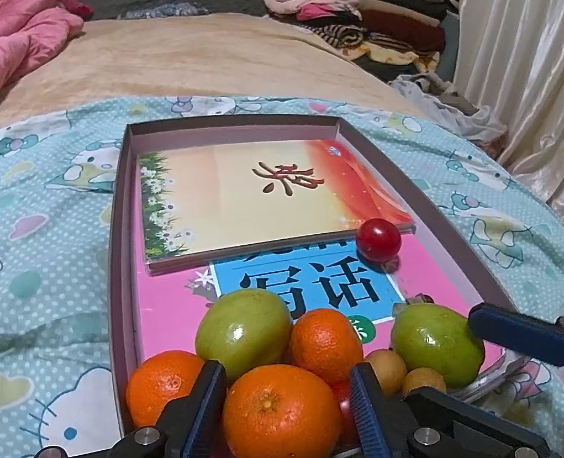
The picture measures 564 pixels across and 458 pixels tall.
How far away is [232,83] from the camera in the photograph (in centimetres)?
51.5

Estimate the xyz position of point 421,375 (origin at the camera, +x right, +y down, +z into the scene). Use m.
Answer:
(0.063, 0.064, 0.134)

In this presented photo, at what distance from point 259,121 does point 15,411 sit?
316 mm

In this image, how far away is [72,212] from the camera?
22.2 cm

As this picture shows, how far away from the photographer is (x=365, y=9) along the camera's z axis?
136.1 cm

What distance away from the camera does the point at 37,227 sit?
0.201 metres

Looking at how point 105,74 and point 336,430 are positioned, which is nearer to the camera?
point 336,430

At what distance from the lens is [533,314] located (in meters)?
0.215

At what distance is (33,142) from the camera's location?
29.7 centimetres

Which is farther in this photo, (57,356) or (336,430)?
(57,356)

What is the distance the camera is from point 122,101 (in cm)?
36.0

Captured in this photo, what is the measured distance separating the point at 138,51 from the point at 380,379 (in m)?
0.828

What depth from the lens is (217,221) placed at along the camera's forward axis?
0.227 meters

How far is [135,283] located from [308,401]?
0.136 meters

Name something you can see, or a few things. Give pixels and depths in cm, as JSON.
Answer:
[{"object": "large round orange", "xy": [282, 419], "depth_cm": 9.0}, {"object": "blue label", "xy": [289, 280], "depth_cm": 20.7}, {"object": "small red cherry tomato", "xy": [378, 238], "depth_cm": 21.7}, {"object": "shallow grey cardboard tray", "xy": [120, 259], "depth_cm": 17.9}]

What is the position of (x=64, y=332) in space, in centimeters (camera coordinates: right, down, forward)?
(-11.6, 5.0, 14.8)

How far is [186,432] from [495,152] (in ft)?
5.071
